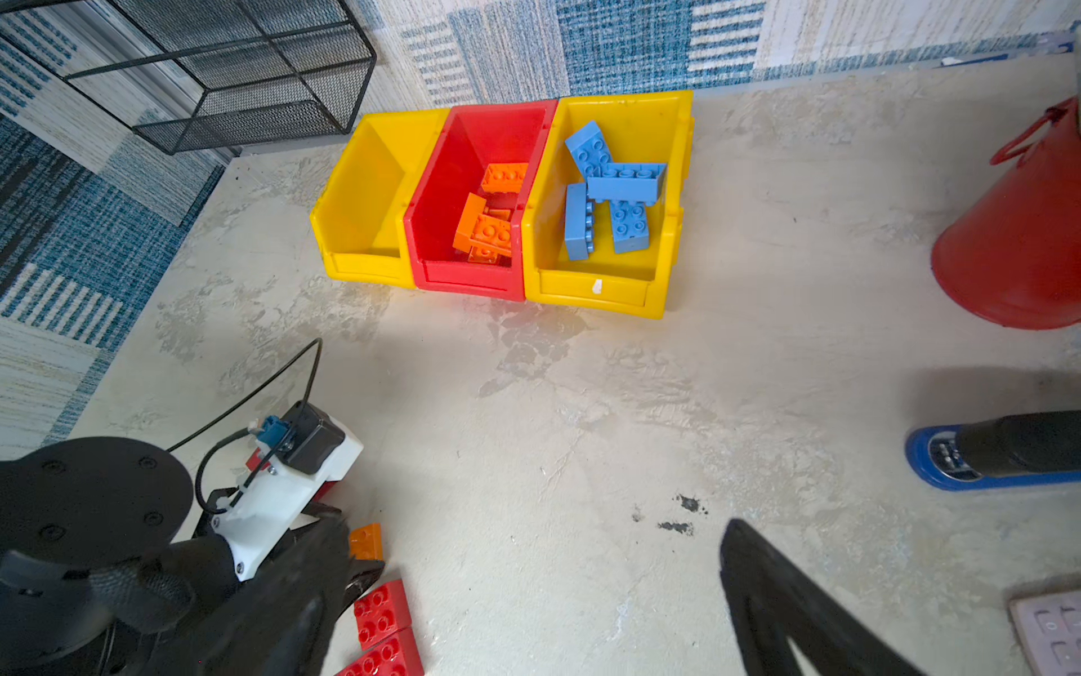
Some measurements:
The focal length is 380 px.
the location of the orange brick at 504,177 relative to the yellow bin at 647,123, in camera left/right, up/down, forward/back: 137 millimetres to the left, 14 millimetres down and 86 millimetres forward
Relative to the red open-top plastic bin at 490,134, the orange brick at 504,177 is, in the camera's directions, 14 millimetres to the right, 34 millimetres down and 22 millimetres forward.
